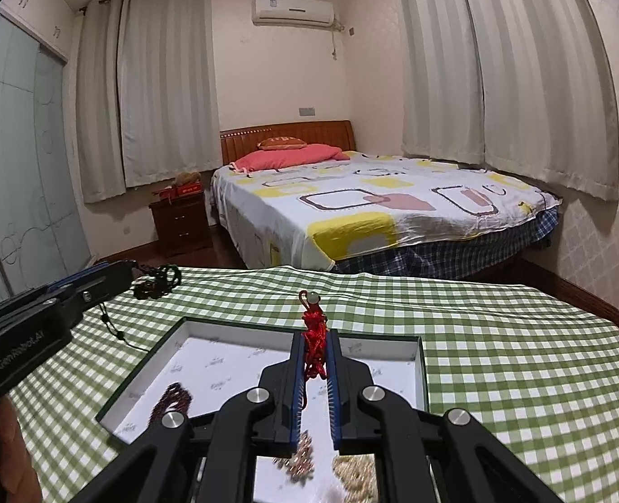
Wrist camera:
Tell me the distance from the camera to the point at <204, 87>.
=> 2.00 m
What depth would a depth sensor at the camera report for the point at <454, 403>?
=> 0.23 m
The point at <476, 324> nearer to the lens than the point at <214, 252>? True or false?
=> true
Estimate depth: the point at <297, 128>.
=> 2.55 m
